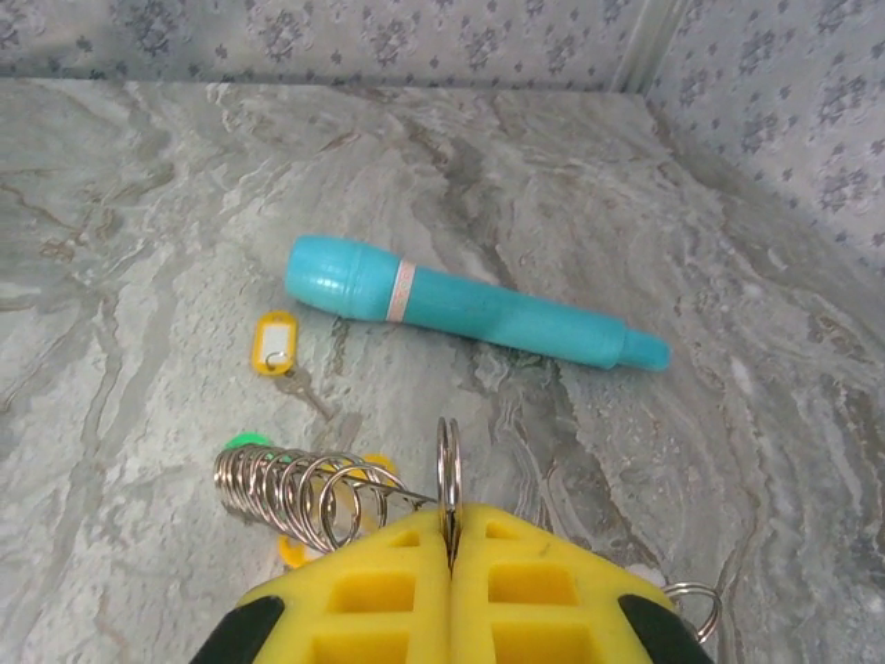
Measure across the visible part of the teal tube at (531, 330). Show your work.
Physical size ≈ 23.3 cm
Endpoints: (288, 261), (665, 369)
Size in the image = √((665 − 288)² + (369 − 261)²) = 392 px
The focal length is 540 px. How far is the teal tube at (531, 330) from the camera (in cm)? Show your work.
Distance = focal length × physical size ÷ size in the image = 540 × 23.3 ÷ 392 = 32.1 cm
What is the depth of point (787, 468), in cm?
31.3
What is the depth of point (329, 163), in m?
0.445
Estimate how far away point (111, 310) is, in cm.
29.6
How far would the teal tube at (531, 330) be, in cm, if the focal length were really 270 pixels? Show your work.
Distance = focal length × physical size ÷ size in the image = 270 × 23.3 ÷ 392 = 16.0 cm
